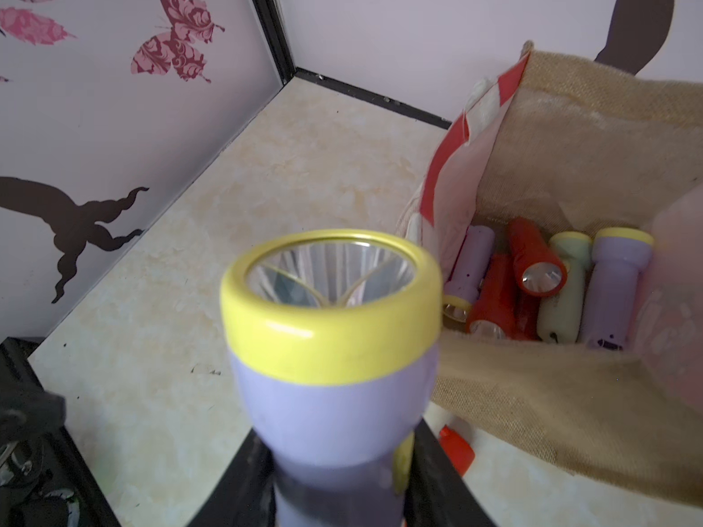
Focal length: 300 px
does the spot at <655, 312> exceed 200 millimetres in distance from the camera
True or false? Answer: True.
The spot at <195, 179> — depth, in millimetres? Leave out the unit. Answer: 628
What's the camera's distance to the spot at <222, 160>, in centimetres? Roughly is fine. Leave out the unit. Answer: 59
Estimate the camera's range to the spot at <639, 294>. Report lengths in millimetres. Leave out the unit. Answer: 316
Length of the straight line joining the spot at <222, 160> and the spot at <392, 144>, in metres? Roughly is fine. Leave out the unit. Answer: 0.34
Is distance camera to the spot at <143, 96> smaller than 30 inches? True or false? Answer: True.
